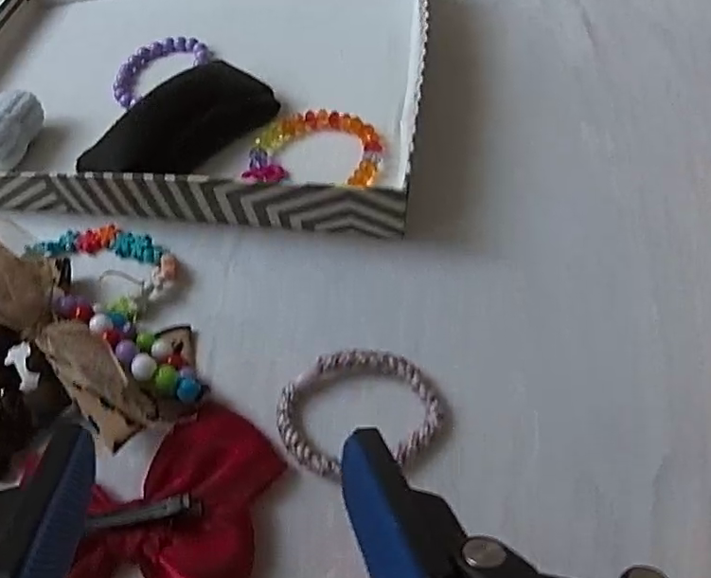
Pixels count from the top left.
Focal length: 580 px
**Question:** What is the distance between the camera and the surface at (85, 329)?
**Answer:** 20.5 cm

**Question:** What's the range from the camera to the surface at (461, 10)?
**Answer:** 36.8 cm

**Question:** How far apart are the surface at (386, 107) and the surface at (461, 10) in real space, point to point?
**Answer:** 12.0 cm

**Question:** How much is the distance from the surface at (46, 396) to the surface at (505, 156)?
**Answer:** 25.1 cm

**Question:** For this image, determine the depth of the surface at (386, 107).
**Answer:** 31.7 cm

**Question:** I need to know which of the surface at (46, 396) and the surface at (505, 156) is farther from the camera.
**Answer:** the surface at (505, 156)

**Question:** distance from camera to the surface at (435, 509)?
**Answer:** 9.3 cm

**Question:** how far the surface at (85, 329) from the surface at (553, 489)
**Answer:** 19.3 cm

